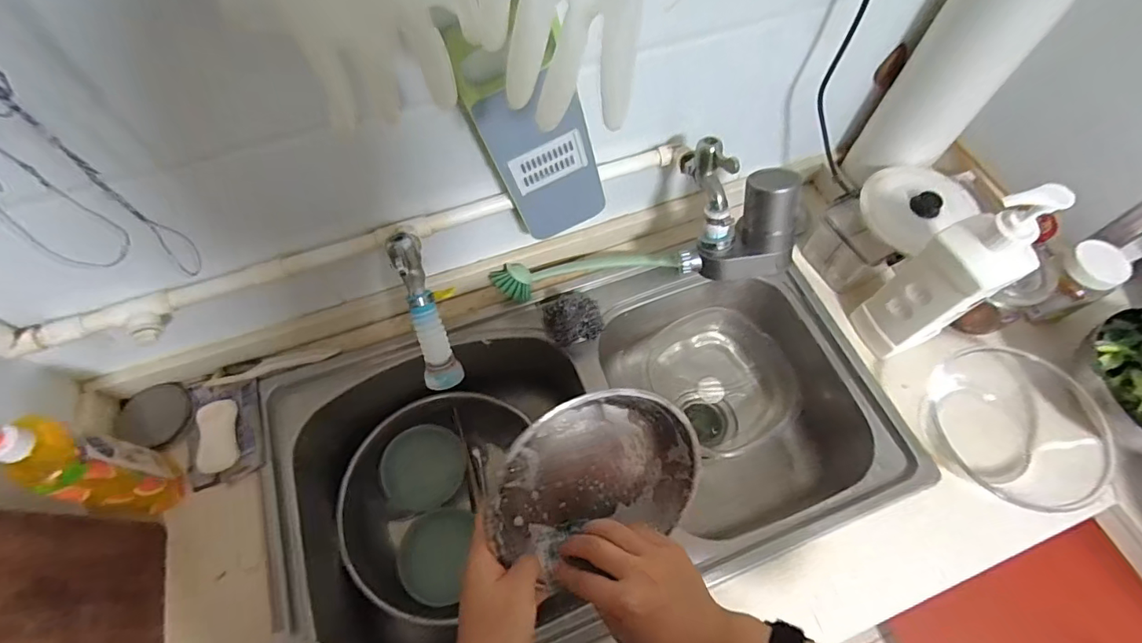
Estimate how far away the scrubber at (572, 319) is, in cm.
68.9
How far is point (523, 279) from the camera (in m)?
0.70
